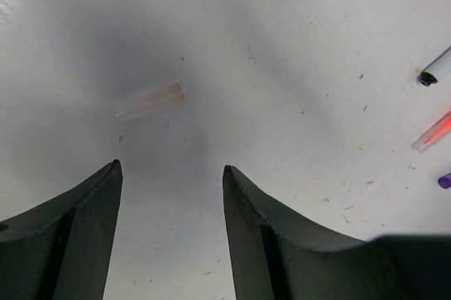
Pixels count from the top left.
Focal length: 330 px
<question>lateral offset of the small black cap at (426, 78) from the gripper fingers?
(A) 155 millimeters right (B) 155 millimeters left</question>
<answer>(A)</answer>
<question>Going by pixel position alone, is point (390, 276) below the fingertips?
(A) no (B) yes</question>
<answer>(B)</answer>
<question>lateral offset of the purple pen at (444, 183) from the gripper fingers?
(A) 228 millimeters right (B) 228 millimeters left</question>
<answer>(A)</answer>
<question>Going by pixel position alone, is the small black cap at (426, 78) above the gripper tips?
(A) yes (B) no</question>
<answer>(A)</answer>
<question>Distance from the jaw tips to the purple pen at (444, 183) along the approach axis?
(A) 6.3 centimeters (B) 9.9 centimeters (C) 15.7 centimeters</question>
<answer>(A)</answer>
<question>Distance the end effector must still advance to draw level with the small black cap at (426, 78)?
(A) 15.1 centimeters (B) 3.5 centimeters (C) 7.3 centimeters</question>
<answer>(C)</answer>
